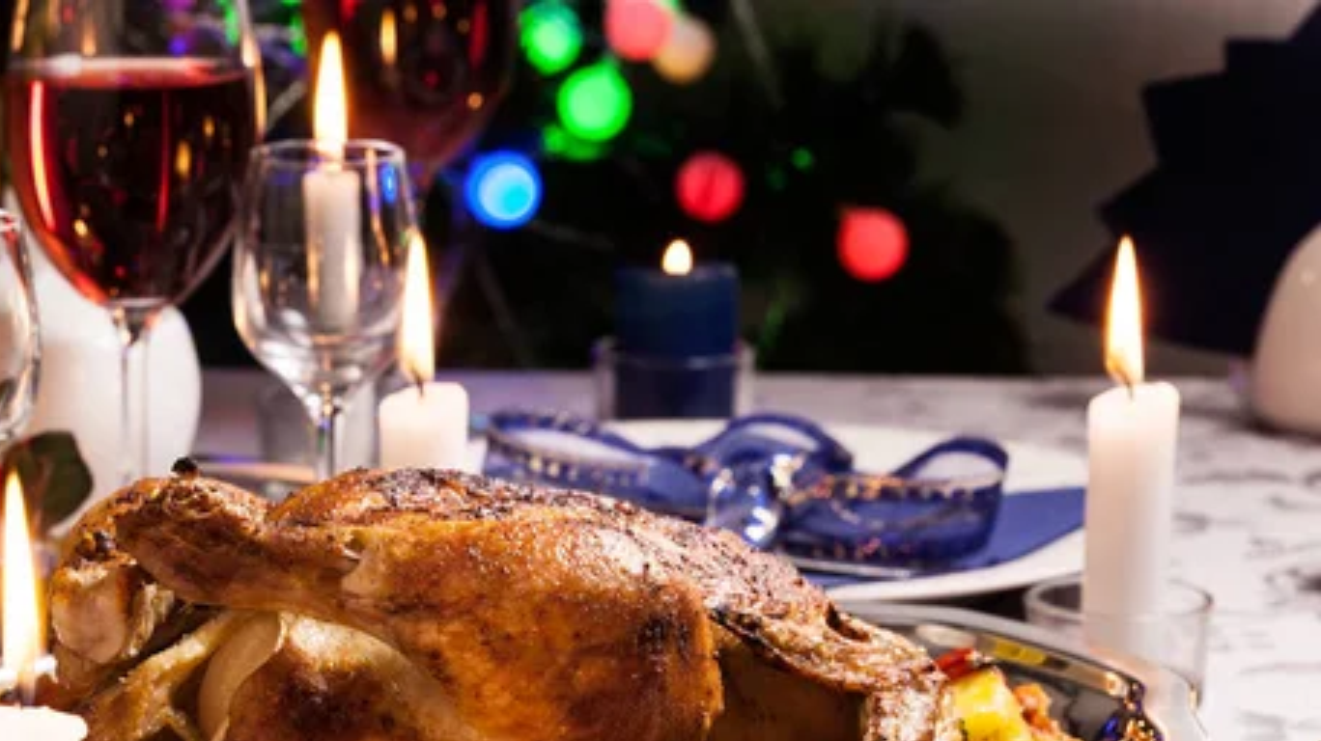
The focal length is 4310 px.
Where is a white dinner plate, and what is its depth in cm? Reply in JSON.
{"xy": [893, 455], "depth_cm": 190.2}
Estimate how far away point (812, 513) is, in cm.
172.6
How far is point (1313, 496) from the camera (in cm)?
195.2
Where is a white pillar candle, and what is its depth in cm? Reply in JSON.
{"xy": [1128, 481], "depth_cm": 156.9}
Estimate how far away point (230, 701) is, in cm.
127.1
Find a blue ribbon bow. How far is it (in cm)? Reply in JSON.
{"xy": [774, 481], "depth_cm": 173.8}
